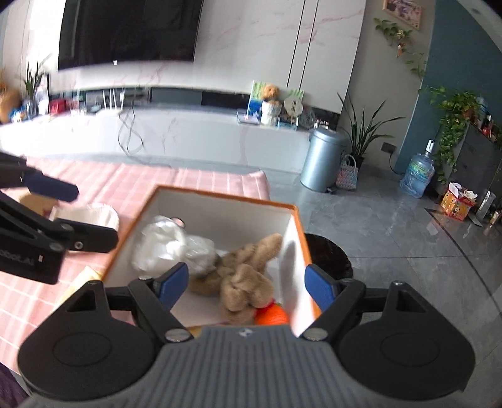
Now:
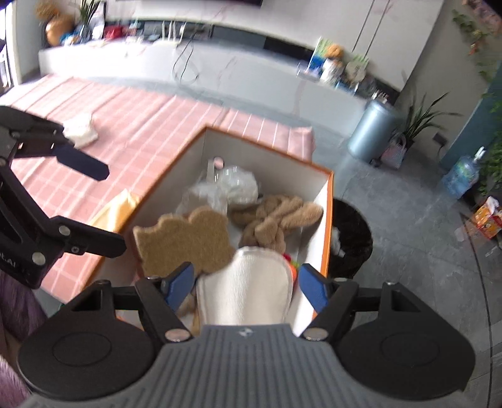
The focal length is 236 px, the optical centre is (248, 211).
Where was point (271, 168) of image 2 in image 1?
[232, 216]
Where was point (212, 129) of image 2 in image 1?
[165, 187]
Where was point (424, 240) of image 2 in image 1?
[400, 247]
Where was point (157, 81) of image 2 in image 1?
[105, 153]
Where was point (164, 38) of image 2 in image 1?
[106, 107]
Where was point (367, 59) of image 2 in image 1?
[302, 91]
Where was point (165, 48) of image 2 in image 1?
[108, 117]
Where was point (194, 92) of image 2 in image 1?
[141, 160]
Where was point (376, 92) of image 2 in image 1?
[317, 121]
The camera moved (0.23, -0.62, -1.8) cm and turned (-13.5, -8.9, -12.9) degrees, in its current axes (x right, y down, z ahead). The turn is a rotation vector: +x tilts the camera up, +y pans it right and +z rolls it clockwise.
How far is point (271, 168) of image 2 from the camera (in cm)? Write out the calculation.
Same point in image 1: (232, 216)
Lens distortion: small
Corrected for the turn = (232, 216) rotated by (13.5, 8.9, 12.9) degrees = (274, 160)
Disparity in y = 160 - 168 = -8 px, too small to triangulate
Estimated depth ≈ 35.9 cm
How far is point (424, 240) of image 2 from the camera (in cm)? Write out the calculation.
Same point in image 1: (400, 247)
Lens distortion: too large to triangulate
Estimated depth ≈ 108.2 cm
